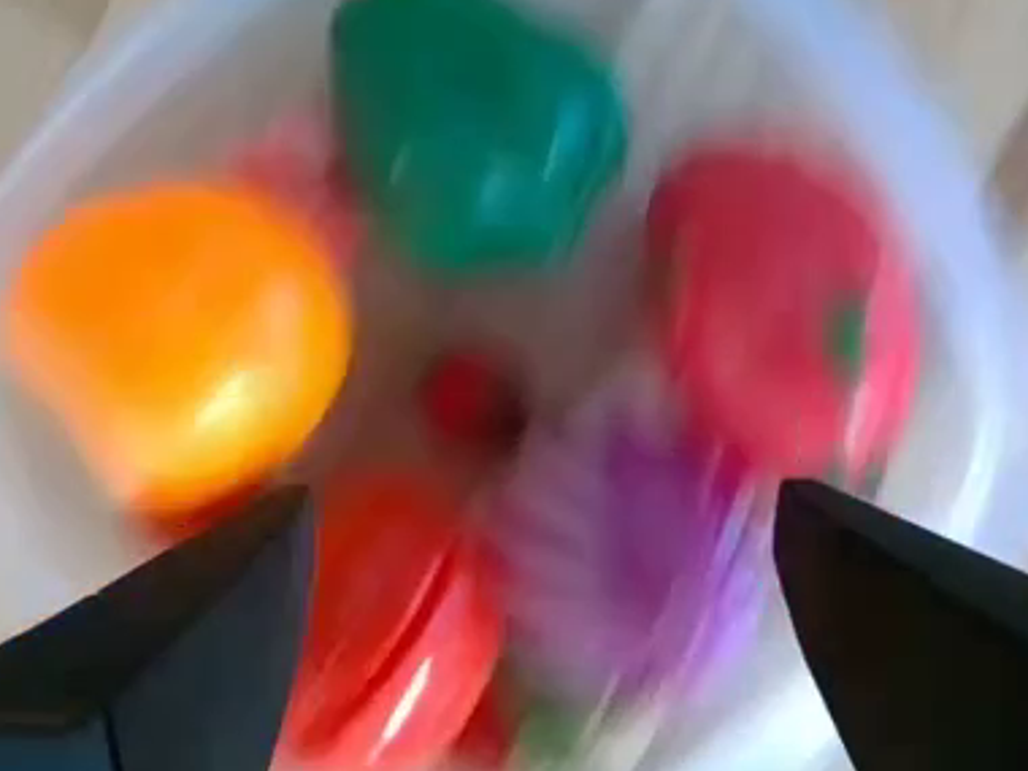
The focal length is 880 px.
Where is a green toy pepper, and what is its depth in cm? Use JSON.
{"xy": [482, 120], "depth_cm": 14.0}
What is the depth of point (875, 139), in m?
0.189
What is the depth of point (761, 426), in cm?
15.0
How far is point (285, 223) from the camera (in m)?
0.143
